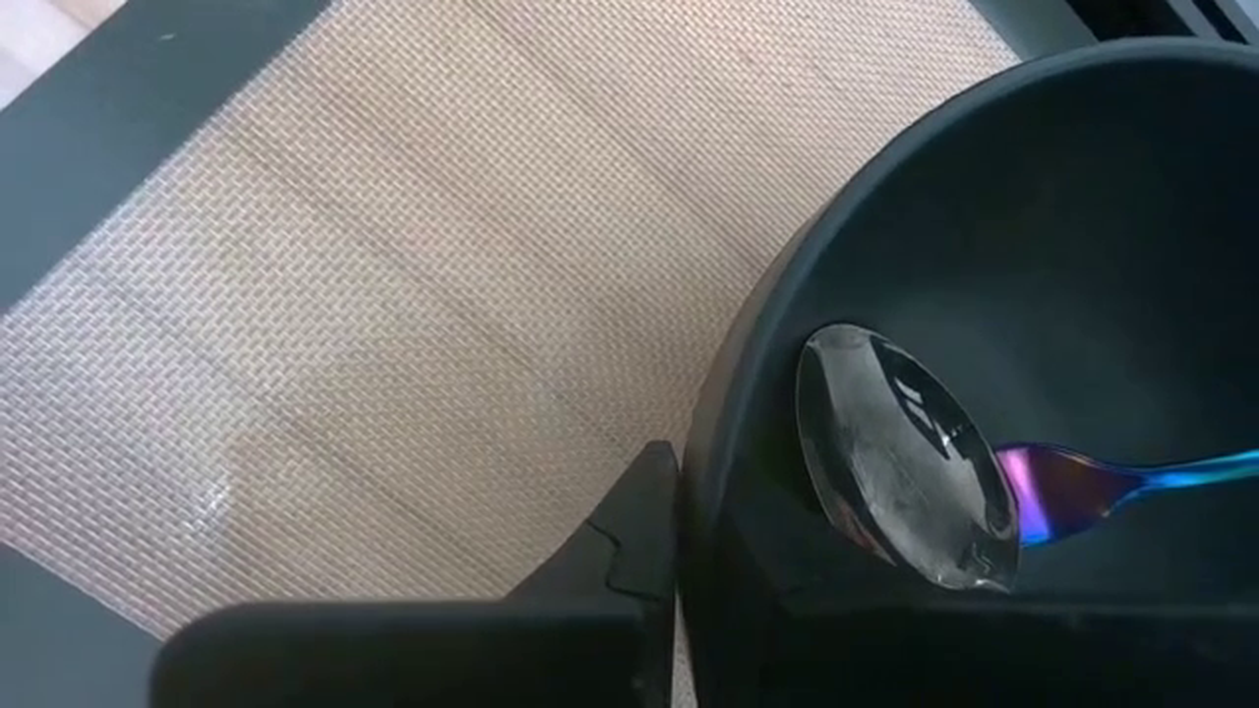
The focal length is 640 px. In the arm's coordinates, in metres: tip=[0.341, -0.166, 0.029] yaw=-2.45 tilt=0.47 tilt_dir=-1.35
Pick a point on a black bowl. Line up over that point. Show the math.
Black bowl: pixel (1033, 242)
Spot straight below the gripper: (630, 446)
Gap right in the picture ≈ 0.082 m
Gap up in the picture ≈ 0.046 m
Picture right, in the arm's axes = (cos(yaw), sin(yaw)) = (cos(-2.45), sin(-2.45)) = (-0.770, -0.638)
Picture up, in the arm's axes = (-sin(yaw), cos(yaw)) = (0.638, -0.770)
Move = gap right × picture right + gap up × picture up = 0.082 × (-0.770, -0.638) + 0.046 × (0.638, -0.770) = (-0.034, -0.088) m
Target = tip + move = (0.341, -0.166) + (-0.034, -0.088) = (0.307, -0.254) m
Length of the move = √((-0.034)² + (-0.088)²) = 0.094 m
Lined up before the move (within 0.02 m)? 0.094 ≥ 0.02, so no
